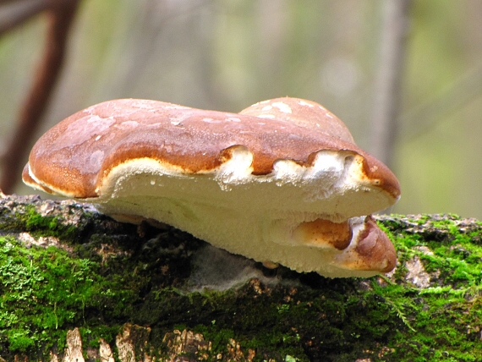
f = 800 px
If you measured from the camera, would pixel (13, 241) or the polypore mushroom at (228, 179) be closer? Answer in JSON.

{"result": "polypore mushroom at (228, 179)"}

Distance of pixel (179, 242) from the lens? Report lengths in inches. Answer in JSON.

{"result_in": 13.8}

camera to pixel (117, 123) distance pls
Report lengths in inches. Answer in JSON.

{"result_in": 11.7}

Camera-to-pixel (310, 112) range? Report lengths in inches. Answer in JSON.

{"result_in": 13.1}

